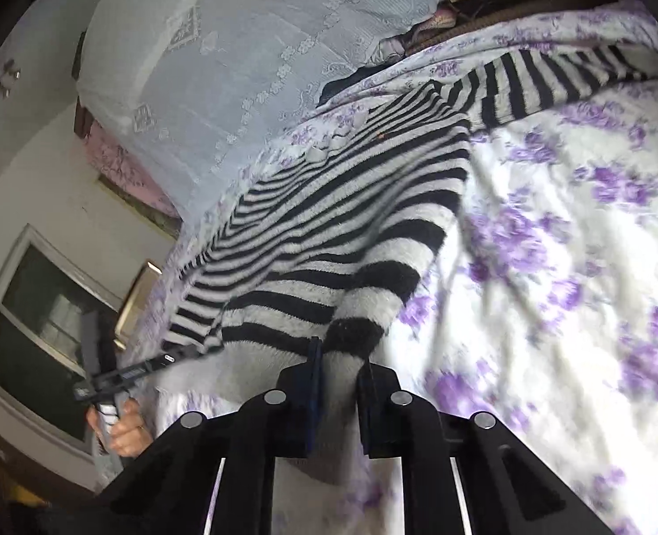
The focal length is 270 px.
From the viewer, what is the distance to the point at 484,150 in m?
0.18

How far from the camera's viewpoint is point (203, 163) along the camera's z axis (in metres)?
0.98

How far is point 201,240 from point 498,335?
0.84 metres

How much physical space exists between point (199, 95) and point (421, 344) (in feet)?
3.36

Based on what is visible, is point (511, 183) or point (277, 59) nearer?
point (511, 183)

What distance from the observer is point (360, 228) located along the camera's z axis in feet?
0.75

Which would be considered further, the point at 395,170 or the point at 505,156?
the point at 395,170

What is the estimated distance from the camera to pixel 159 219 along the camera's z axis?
5.440 ft

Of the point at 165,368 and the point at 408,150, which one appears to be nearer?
the point at 408,150

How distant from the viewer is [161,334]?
567 mm

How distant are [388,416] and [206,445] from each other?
0.06 m

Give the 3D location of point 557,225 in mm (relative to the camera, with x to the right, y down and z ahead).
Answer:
(127, -25, 111)

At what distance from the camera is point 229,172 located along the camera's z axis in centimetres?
99.7

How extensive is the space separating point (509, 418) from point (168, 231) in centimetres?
210.0

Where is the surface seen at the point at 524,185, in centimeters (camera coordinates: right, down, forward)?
(12.8, -5.5, 14.0)

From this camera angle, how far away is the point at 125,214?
150.7 cm

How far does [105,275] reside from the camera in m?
1.36

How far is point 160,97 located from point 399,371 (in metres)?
1.15

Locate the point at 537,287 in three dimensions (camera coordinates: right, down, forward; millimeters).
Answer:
(106, 9, 109)

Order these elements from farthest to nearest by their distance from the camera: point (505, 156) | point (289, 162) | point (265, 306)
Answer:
point (289, 162)
point (265, 306)
point (505, 156)

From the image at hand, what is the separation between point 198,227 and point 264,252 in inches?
30.89

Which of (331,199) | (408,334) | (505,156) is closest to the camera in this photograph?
(408,334)

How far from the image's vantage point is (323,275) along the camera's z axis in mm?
215
